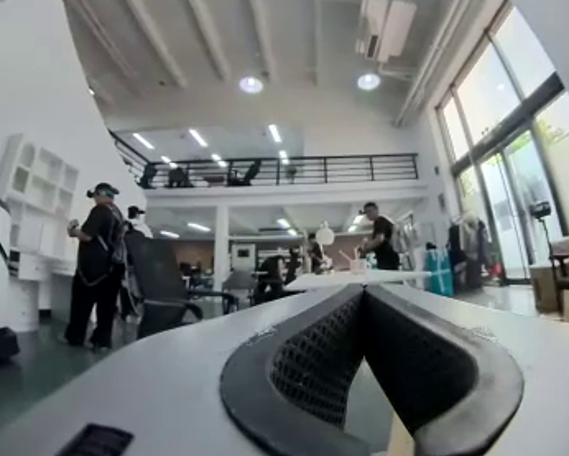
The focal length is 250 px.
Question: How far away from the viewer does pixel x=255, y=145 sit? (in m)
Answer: 6.54 m

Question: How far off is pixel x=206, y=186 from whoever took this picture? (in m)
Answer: 6.32 m

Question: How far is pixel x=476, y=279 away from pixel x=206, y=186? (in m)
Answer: 6.20 m

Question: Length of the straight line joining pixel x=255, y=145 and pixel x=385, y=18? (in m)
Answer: 4.47 m

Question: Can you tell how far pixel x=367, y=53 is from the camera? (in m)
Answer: 3.65 m

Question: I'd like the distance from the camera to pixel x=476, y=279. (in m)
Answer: 3.58 m

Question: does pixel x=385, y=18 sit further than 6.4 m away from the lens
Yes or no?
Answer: no

